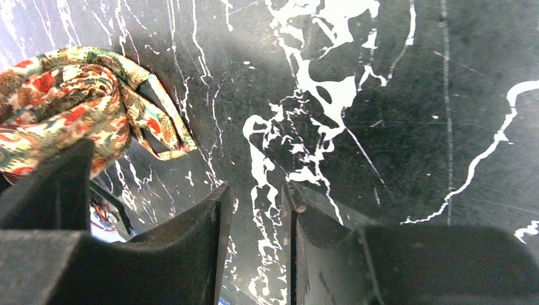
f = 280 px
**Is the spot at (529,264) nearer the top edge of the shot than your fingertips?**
No.

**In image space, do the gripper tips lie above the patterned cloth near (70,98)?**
No.

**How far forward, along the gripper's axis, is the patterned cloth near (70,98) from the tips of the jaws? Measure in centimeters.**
I'd say 6.1 cm.

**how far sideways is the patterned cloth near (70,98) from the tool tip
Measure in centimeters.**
About 12.1 cm to the left.

